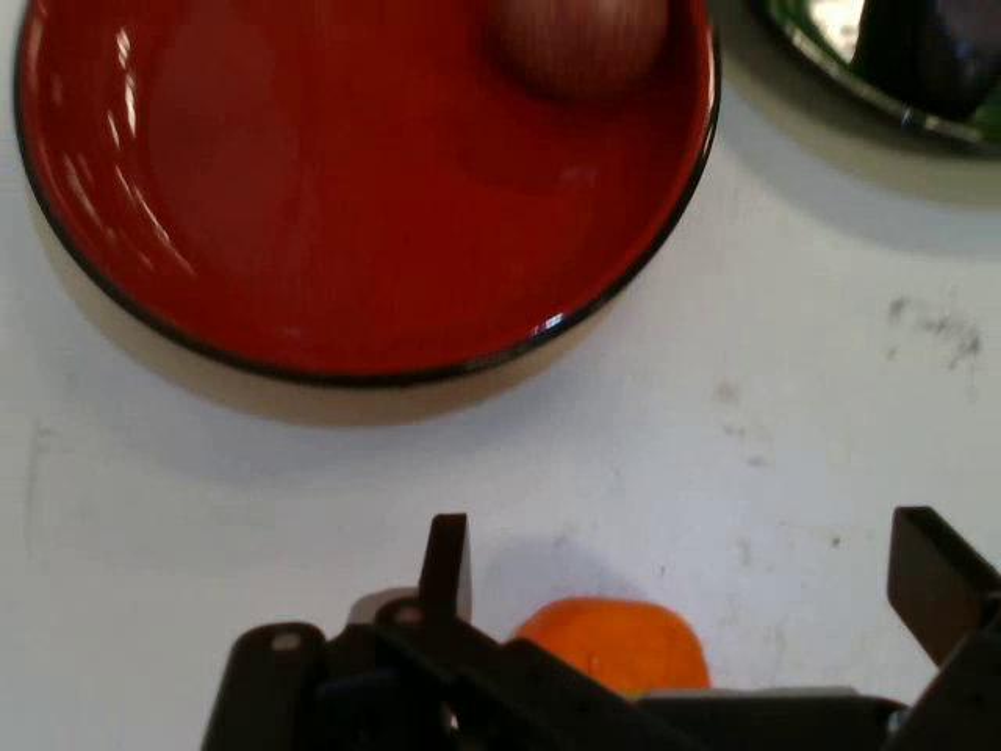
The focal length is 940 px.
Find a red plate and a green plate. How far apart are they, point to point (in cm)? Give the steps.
Red plate: pixel (318, 188), depth ≈ 35.2 cm
Green plate: pixel (818, 30), depth ≈ 37.9 cm
Difference across the image ≈ 20.5 cm
Depth difference = 37.9 - 35.2 = 2.7 cm
Distance = sqrt(difference across the image^2 + depth difference^2) = sqrt(20.5^2 + 2.7^2) = 20.7 cm
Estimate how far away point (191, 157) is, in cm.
35.2
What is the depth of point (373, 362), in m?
0.307
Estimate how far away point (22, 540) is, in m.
0.313
